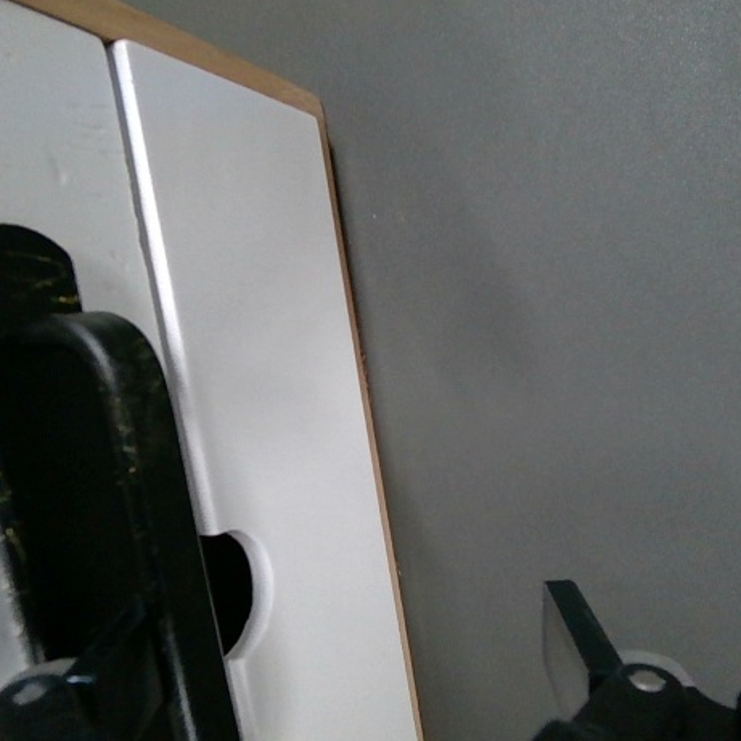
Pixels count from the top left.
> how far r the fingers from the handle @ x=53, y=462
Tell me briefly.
About 8.6 cm straight-line.
